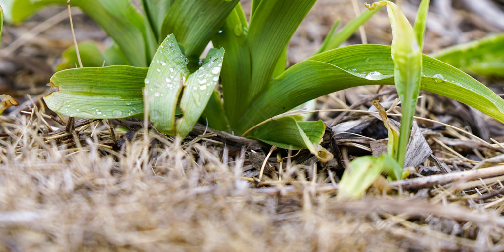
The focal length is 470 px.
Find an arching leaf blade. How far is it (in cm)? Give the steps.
Location: (98, 91)
Opposite edges: (43, 98), (142, 88)
Size in pixels = sqrt((142 - 43)**2 + (98 - 88)**2) = 100 px
True size ~ 6.5 cm
Depth = focal length * true size / size in pixels = 470 * 6.5 / 100 = 30.6 cm
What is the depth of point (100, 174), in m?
0.269
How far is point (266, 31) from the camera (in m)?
0.329
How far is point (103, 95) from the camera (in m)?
0.314
